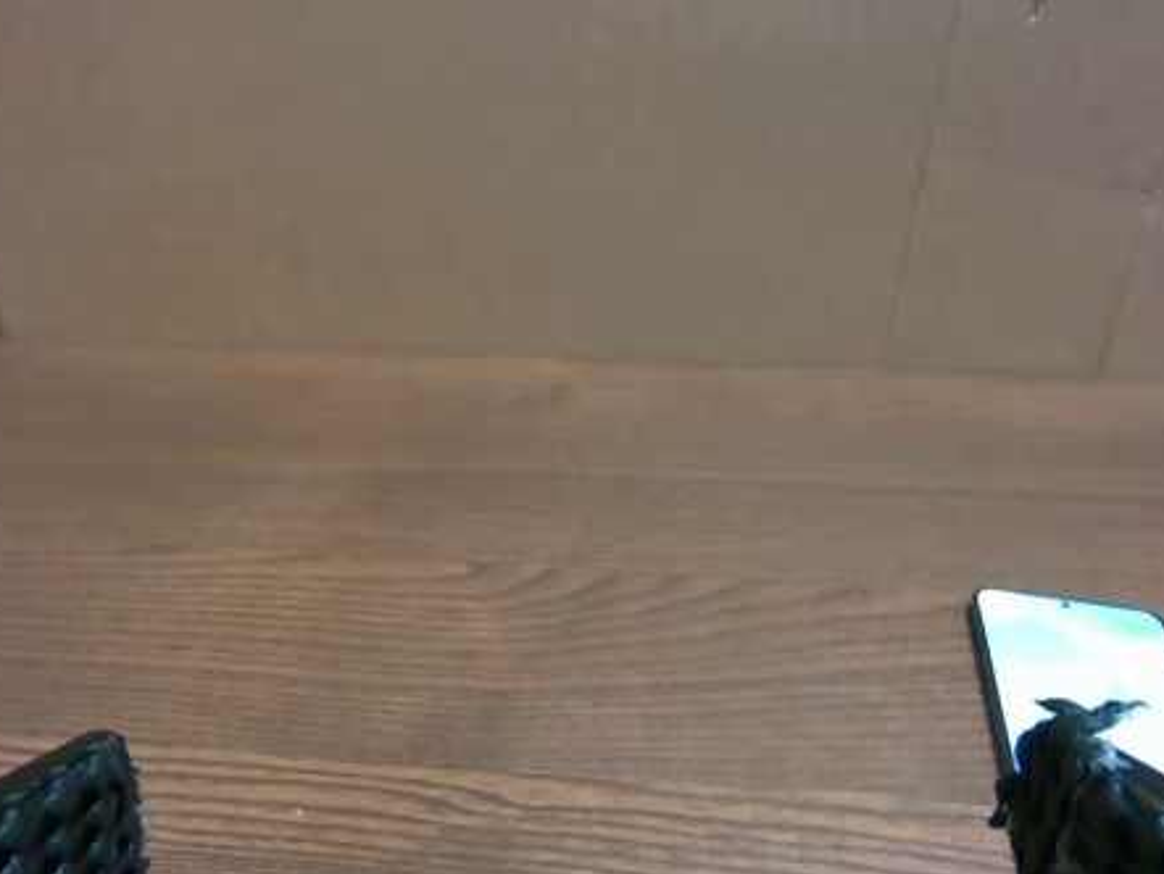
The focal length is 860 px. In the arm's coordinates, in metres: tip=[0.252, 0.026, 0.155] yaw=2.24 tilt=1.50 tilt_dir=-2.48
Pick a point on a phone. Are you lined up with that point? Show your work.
Phone: at (1081, 648)
Going straight down, the gripper lands: below the image
Error right in the image ≈ 0.216 m
Error up in the image ≈ 0.194 m
Image right, in the arm's axes = (cos(yaw), sin(yaw)) = (cos(2.24), sin(2.24)) = (-0.620, 0.784)
Image up, in the arm's axes = (-sin(yaw), cos(yaw)) = (-0.784, -0.620)
Move = error right × image right + error up × image up = 0.216 × (-0.620, 0.784) + 0.194 × (-0.784, -0.620) = (-0.286, 0.049) m
New position = tip + move = (0.252, 0.026) + (-0.286, 0.049) = (-0.034, 0.075) m
Length of the move = √((-0.286)² + 0.049²) = 0.290 m
Lined up (within 0.02 m)? 0.290 ≥ 0.02, so no
